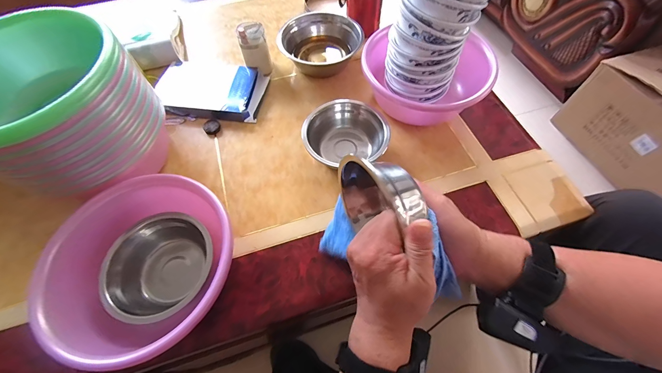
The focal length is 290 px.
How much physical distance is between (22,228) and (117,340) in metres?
0.270

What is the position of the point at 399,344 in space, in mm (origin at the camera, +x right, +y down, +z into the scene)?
(61, 138, 255)

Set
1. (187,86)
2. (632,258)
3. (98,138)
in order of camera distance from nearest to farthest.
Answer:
(632,258)
(98,138)
(187,86)

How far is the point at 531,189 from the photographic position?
46.3cm

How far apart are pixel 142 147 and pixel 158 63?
0.283m

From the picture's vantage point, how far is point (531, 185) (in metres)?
0.466

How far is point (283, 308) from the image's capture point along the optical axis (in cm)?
38.4

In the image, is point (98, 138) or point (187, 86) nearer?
point (98, 138)

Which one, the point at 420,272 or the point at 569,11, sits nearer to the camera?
the point at 420,272

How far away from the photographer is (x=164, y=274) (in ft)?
1.345

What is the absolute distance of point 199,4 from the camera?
0.754m

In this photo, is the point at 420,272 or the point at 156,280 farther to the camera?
the point at 156,280

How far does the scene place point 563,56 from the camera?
1.138 meters

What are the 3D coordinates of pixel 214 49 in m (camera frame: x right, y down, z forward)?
(-0.271, -0.318, 0.675)

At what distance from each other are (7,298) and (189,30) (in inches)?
24.65

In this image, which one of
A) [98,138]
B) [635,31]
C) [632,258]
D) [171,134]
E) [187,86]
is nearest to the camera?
[632,258]

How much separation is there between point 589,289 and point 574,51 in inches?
48.31

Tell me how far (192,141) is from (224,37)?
323 mm

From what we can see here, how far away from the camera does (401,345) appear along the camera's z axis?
0.255m

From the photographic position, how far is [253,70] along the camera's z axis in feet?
1.913

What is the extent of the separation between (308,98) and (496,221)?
39.4cm

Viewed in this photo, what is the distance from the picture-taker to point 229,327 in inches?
14.87

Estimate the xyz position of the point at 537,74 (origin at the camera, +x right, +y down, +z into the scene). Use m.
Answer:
(0.922, -0.500, 1.294)
